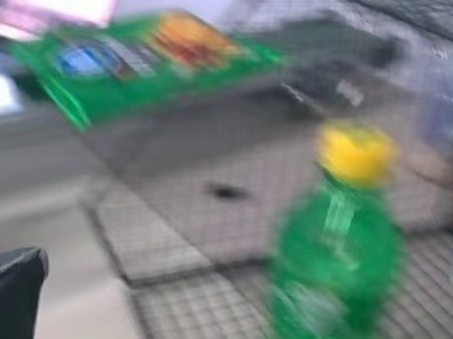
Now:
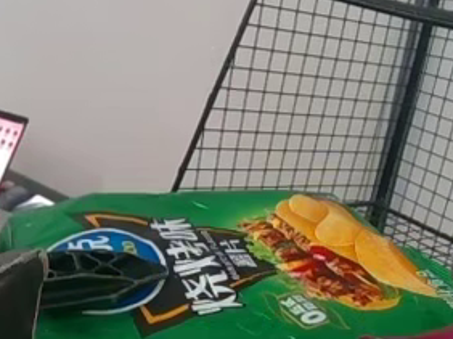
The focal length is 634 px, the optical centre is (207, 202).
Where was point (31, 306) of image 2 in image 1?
on the gripper
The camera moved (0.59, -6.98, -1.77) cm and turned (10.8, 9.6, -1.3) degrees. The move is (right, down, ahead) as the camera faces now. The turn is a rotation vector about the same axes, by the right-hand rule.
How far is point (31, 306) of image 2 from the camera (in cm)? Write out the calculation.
Match in image 1: it moves with the camera, so can't triangulate
Depth ≈ 9.4 cm
